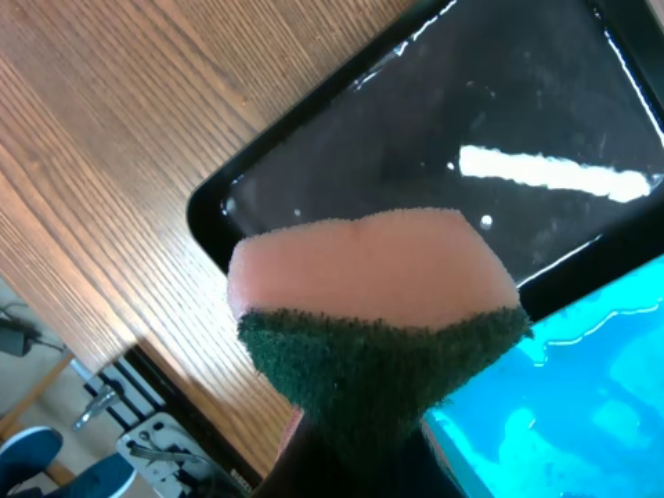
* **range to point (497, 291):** 74 millimetres
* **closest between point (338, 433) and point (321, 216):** Point (338, 433)
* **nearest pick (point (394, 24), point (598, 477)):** Point (394, 24)
